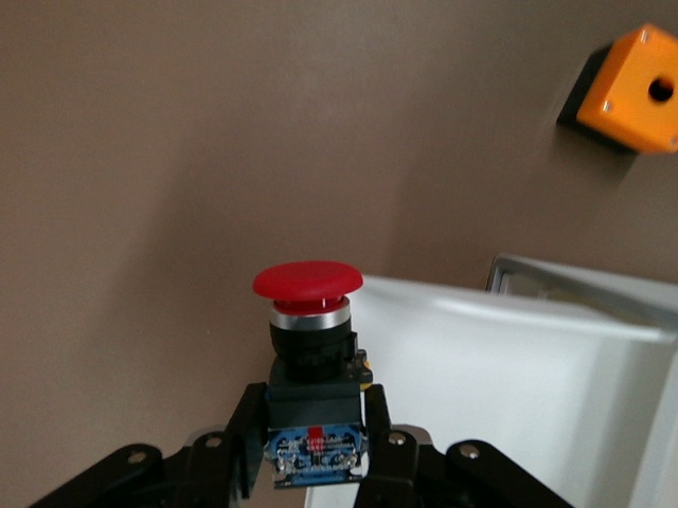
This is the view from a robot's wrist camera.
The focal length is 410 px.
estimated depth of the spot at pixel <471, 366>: 27.3 centimetres
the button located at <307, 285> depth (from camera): 13.8 centimetres
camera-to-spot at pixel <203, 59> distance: 36.6 centimetres
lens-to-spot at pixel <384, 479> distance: 9.3 centimetres
